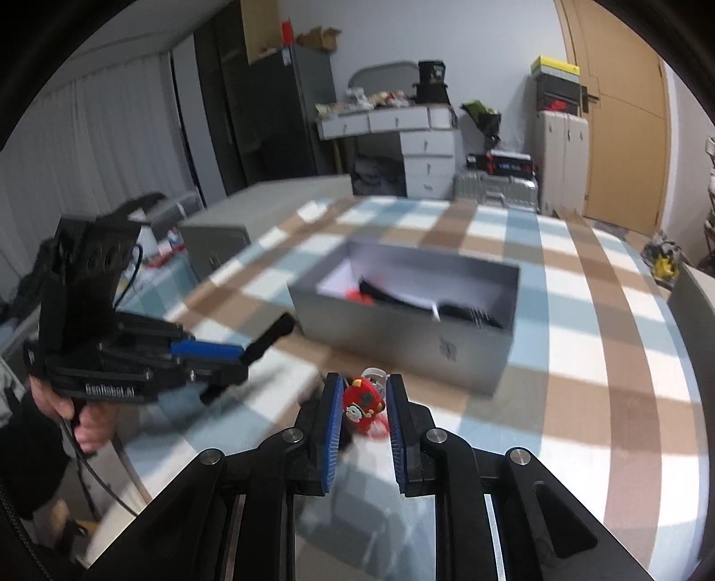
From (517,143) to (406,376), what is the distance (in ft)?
5.698

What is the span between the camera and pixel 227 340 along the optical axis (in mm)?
281

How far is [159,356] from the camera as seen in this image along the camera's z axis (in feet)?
0.441

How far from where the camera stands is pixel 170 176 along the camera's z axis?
2.430m

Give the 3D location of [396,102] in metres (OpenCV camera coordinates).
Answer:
(0.199, -1.335, 1.392)

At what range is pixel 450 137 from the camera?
4.445 ft

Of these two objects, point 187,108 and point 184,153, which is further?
point 184,153

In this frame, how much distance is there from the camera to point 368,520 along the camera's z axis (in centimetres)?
13.1

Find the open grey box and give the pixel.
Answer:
(405, 340)

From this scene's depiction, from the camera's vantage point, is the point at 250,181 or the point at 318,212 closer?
the point at 318,212

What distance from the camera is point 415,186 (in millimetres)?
1664

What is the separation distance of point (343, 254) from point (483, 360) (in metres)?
0.184

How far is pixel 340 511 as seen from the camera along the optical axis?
0.136m

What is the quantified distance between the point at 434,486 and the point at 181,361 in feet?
0.512

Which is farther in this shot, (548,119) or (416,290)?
(548,119)

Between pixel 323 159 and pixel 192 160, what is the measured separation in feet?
5.936

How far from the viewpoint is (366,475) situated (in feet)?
0.511

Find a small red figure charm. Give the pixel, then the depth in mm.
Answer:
(363,400), 116 mm

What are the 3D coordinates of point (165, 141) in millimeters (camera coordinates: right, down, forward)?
(-2392, -2019, 2157)
